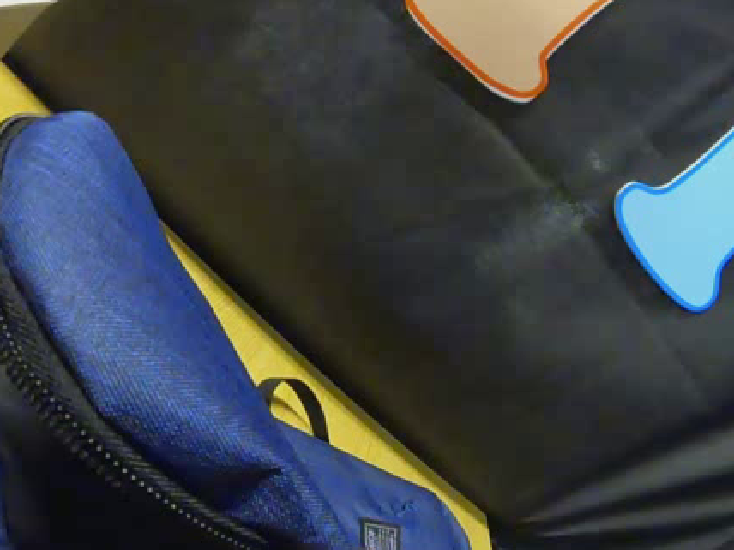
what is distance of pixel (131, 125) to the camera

Close to 486 millimeters.

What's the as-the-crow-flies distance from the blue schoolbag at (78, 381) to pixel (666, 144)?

Straight line: 501 millimeters.

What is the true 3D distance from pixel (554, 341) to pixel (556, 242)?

~109 millimeters

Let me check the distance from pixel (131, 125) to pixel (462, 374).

Around 426 millimeters, point to point.

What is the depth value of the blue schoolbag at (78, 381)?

Somewhere near 96 millimeters.

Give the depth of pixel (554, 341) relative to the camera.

Approximately 501 millimeters.

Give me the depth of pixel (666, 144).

Approximately 438 millimeters.

